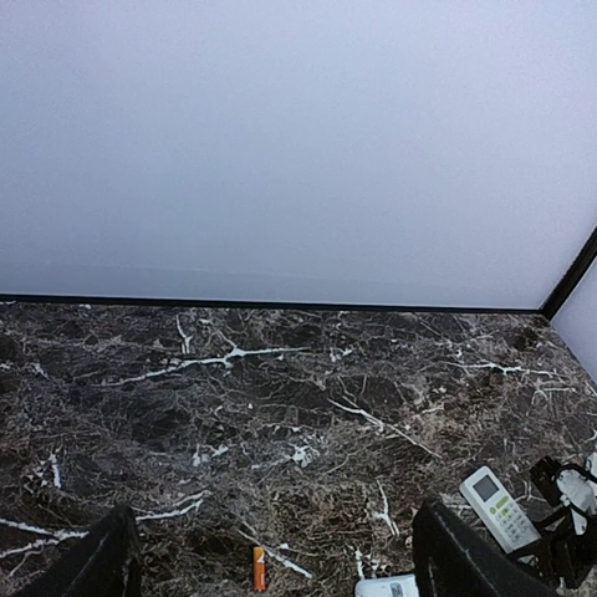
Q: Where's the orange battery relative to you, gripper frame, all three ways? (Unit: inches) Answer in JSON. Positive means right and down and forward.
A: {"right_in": -0.4, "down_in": 11.0, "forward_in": 5.4}
